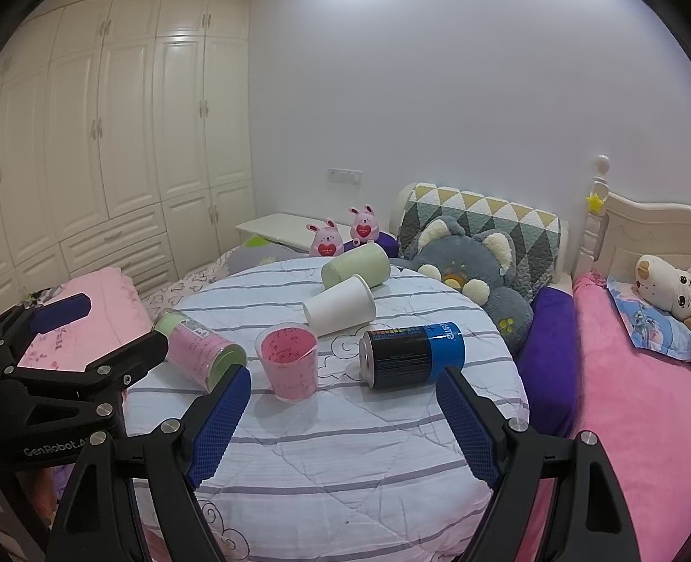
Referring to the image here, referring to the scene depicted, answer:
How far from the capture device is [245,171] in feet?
6.664

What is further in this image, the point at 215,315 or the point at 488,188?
the point at 488,188

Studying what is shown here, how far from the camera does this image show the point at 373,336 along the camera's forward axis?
29.4 centimetres

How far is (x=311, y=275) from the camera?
556mm

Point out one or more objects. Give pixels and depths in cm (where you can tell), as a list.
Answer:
- pink-and-green clear cup [199, 348]
- white paper cup [340, 306]: 37.5 cm
- black-and-blue can [413, 355]: 28.1 cm
- pink cup [289, 362]
- striped cloth [347, 462]: 21.7 cm
- pale green cup [356, 265]: 47.0 cm

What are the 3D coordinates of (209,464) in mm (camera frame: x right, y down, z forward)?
(-43, 57, 67)

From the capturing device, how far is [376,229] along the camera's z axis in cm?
109.7

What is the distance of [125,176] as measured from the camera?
1.299 metres

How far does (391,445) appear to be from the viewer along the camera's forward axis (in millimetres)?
232

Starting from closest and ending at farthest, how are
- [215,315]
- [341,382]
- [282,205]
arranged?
[341,382] < [215,315] < [282,205]

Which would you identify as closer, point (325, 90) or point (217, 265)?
point (325, 90)

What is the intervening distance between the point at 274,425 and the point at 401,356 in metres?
0.150

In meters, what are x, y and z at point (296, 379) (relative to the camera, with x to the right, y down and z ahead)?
(-0.049, 0.098, 0.267)

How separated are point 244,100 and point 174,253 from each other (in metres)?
1.299

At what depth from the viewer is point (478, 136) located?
0.999m

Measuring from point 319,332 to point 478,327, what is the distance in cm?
24.4

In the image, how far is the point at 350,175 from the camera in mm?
1520

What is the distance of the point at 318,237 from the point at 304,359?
687 mm
